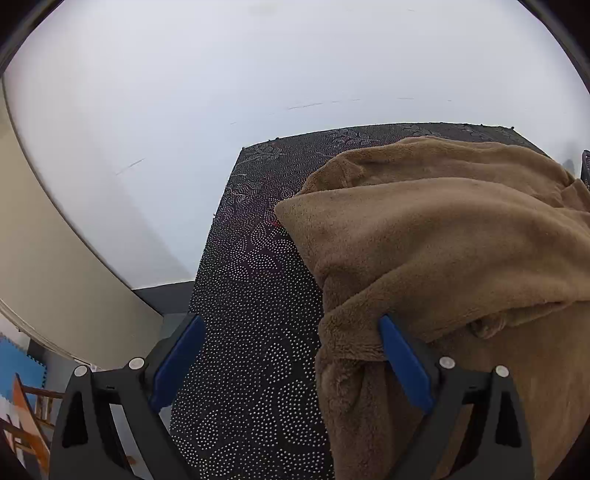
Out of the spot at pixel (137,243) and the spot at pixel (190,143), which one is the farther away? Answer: spot at pixel (137,243)
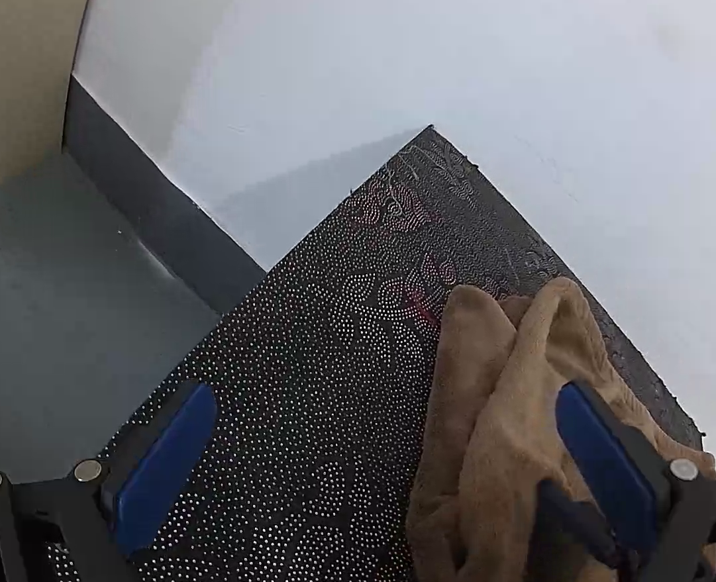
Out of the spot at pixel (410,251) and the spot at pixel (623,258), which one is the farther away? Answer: spot at pixel (623,258)
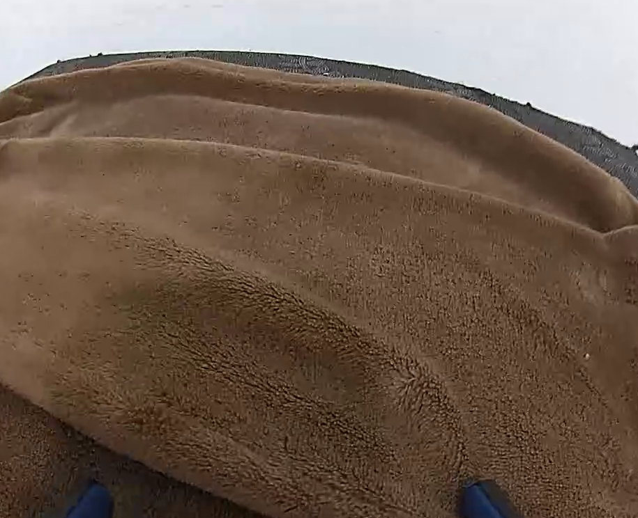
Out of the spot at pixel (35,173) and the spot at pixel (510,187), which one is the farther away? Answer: spot at pixel (510,187)
